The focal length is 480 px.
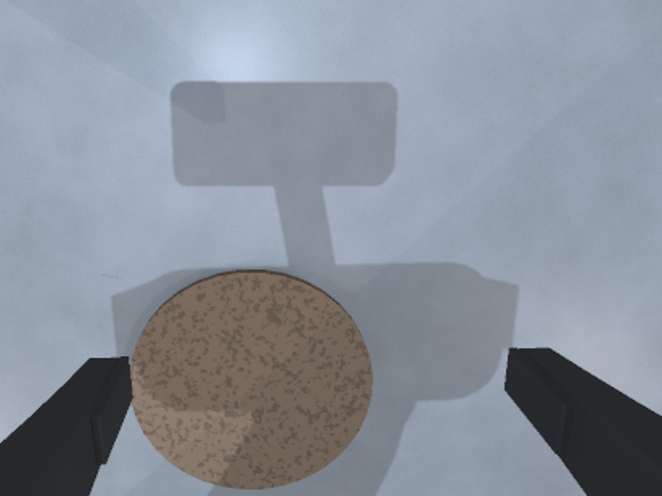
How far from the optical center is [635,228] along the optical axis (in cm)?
21.5

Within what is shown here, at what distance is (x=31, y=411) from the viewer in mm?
200

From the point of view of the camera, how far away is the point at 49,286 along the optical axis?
0.604 feet

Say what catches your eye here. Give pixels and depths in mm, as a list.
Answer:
- coaster (251, 379): 206 mm

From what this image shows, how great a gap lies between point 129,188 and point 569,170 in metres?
0.172

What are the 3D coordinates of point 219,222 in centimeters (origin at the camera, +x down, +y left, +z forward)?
(-1.0, 4.5, 18.7)

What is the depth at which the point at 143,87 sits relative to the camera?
167 millimetres

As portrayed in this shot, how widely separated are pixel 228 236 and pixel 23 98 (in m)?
0.093

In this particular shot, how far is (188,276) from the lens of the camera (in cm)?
19.2

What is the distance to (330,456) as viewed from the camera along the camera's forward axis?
0.732 feet

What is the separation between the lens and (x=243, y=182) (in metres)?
0.184

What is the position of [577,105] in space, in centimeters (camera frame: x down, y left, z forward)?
(-5.5, -9.2, 19.6)

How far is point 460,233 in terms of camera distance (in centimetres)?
20.4

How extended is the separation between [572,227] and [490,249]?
34 mm
